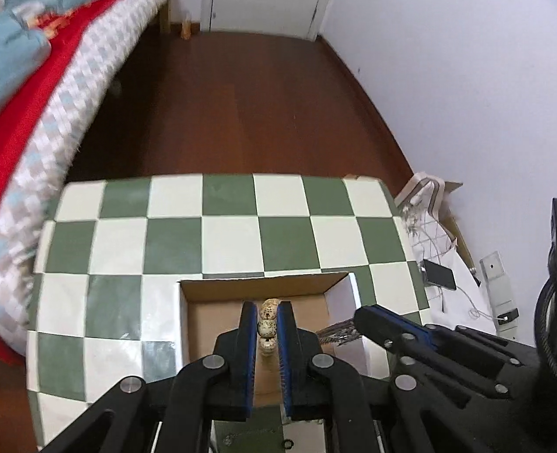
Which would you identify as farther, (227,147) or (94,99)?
(227,147)

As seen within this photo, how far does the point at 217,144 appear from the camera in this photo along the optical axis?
103.3 cm

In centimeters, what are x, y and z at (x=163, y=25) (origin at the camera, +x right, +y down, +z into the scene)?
(-83.0, -153.2, 147.1)

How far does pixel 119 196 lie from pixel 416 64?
127.9 centimetres

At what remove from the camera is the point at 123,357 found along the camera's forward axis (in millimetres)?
242

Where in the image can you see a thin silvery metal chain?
(340,331)

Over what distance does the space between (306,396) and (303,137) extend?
1198 mm

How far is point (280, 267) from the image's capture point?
34.4 cm

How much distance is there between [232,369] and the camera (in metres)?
0.07

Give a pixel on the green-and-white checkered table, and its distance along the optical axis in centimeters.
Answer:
(228, 226), 35.6 centimeters

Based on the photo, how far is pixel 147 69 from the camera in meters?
1.24

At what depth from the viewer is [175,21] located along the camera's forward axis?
4.920 ft

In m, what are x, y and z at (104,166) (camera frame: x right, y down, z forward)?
(-0.666, -0.240, 0.866)

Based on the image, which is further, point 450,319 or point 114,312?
point 450,319

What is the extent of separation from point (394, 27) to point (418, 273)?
1332 millimetres

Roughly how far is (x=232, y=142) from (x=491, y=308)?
3.852 feet

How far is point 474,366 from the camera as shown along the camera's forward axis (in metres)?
0.11

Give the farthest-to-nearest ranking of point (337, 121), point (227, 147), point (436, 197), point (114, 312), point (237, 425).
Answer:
point (337, 121), point (227, 147), point (436, 197), point (114, 312), point (237, 425)

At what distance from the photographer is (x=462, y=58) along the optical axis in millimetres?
699
